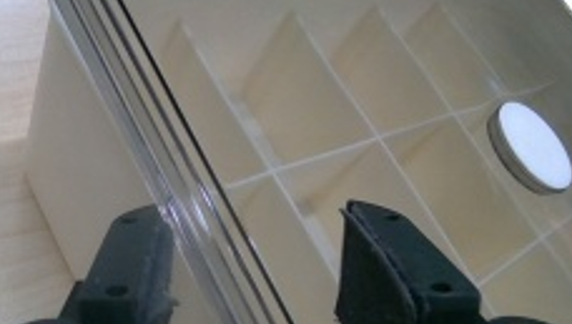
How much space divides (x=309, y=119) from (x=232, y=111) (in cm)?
5.9

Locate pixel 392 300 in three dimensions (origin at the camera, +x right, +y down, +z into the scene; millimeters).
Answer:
(15, 20, 80)

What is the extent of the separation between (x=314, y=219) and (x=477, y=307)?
162mm

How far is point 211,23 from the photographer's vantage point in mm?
199

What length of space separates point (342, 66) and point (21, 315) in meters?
0.188

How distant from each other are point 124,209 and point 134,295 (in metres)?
0.054

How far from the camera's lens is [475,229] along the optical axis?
0.791ft

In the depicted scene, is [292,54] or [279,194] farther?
[292,54]

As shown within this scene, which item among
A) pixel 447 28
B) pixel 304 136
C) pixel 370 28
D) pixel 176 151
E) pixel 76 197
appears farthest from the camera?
pixel 447 28

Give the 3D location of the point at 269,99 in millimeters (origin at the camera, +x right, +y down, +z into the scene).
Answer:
(-8, -27, 241)

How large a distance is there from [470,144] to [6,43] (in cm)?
19.4

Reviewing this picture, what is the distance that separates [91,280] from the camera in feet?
0.234

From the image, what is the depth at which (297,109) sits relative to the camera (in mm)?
232

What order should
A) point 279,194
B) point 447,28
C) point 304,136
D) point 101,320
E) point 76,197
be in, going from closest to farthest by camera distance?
point 101,320, point 76,197, point 279,194, point 304,136, point 447,28

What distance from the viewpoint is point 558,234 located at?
0.796ft

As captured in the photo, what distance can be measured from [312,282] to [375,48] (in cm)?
14.0

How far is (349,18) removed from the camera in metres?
0.262

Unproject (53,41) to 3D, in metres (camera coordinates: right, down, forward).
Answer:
(-0.054, -0.028, 0.123)

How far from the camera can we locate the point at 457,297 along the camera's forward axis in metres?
0.073

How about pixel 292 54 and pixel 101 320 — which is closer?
pixel 101 320

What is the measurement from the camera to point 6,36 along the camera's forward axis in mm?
202

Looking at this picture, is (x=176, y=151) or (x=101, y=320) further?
(x=176, y=151)

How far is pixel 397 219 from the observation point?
0.098m
